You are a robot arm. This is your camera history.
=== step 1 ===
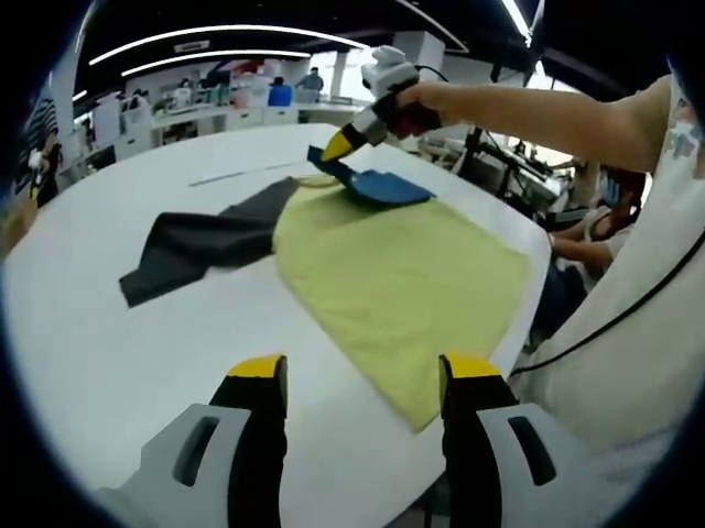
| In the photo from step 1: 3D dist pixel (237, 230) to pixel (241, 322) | 5.0 in |
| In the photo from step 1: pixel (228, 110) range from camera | 64.5 in |
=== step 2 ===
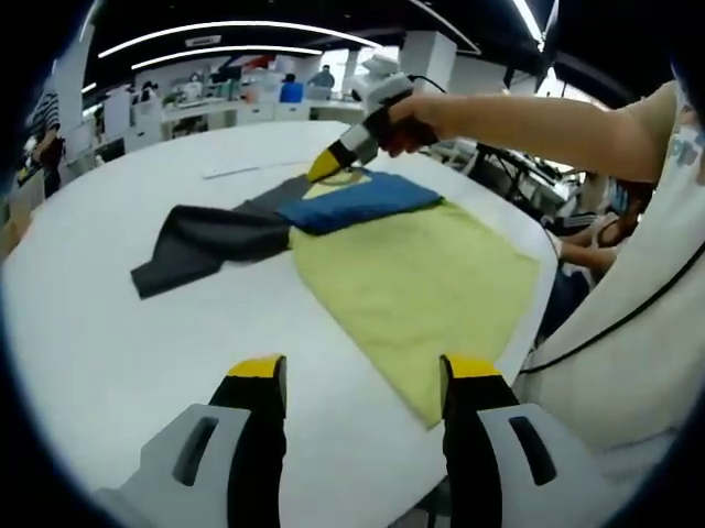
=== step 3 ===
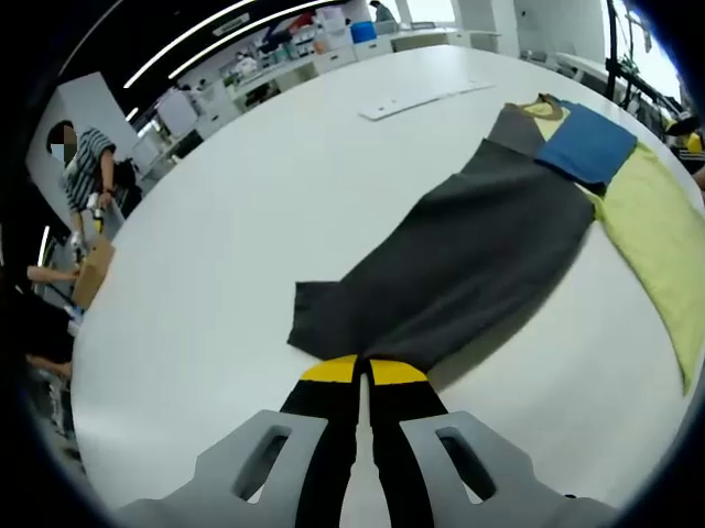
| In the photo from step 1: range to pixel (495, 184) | 72.2 in |
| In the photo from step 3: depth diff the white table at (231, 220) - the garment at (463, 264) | 4.0 in |
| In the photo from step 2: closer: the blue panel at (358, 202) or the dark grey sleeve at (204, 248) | the dark grey sleeve |
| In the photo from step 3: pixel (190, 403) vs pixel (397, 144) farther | pixel (397, 144) |
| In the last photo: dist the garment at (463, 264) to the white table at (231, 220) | 10.2 in |
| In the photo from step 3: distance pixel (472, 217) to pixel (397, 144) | 5.1 in |
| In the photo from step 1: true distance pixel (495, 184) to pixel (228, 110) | 103.6 in |
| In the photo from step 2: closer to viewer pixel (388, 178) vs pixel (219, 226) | pixel (219, 226) |
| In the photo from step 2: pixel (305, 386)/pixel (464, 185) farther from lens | pixel (464, 185) |
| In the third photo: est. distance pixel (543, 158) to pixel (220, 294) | 13.9 in |
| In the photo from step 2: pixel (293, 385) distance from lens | 6.1 in |
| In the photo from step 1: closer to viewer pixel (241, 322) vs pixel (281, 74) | pixel (241, 322) |
